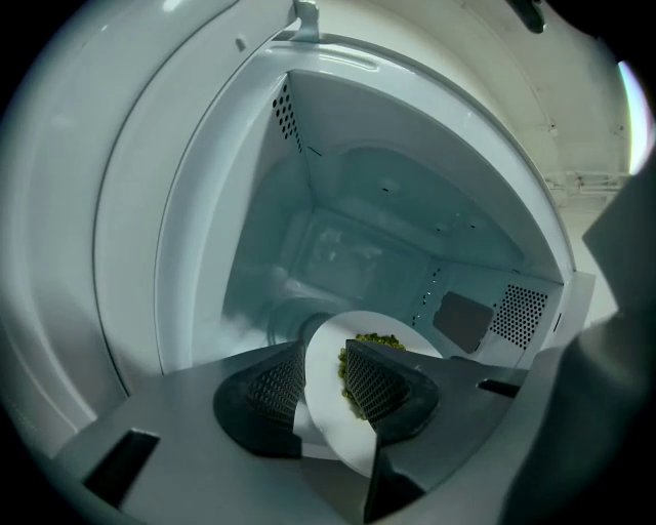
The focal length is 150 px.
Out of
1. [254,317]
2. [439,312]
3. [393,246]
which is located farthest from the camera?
[393,246]

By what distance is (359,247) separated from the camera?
0.304 meters

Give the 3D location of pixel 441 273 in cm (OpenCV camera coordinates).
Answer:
(23.2, 1.6, 27.4)

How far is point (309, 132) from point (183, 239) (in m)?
0.089

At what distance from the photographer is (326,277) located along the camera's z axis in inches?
12.31

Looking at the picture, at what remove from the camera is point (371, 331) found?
0.142 metres

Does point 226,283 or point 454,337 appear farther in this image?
point 454,337

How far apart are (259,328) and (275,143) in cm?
16.5

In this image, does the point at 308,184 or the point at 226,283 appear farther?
the point at 308,184

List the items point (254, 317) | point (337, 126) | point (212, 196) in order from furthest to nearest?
point (254, 317), point (337, 126), point (212, 196)

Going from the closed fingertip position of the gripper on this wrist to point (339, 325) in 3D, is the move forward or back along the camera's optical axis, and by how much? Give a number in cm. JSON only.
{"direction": "forward", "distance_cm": 2.0}

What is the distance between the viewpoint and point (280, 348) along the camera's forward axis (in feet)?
0.284

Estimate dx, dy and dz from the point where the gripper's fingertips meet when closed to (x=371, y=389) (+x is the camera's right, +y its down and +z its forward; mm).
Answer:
(17, 17, -38)

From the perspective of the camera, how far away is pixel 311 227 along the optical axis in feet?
0.957

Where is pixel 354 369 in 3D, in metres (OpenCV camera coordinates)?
(0.019, 0.072, 0.095)

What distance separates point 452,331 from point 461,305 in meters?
0.046

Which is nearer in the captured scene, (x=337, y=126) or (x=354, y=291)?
(x=337, y=126)

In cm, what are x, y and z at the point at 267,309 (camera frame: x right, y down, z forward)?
(-8.0, 5.8, 19.3)

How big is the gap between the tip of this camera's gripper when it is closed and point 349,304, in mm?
211

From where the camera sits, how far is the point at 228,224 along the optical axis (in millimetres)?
58

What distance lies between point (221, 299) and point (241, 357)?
3.3cm

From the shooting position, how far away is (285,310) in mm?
217

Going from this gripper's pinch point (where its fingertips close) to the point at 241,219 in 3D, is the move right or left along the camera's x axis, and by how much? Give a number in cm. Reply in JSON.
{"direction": "left", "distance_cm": 5.0}

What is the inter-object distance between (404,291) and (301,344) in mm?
289

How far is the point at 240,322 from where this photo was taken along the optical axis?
12.9 centimetres

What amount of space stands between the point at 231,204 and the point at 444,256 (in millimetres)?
339

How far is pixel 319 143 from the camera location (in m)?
0.088
